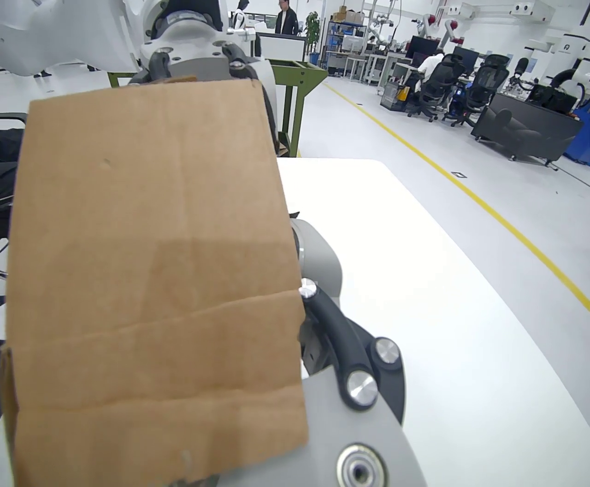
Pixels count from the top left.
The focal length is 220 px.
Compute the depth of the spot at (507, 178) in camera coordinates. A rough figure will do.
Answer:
I'd estimate 2.3 metres.
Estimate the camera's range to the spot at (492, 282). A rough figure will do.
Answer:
Depth: 1.2 metres.
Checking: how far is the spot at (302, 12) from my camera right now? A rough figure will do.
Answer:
The depth is 5.0 metres.
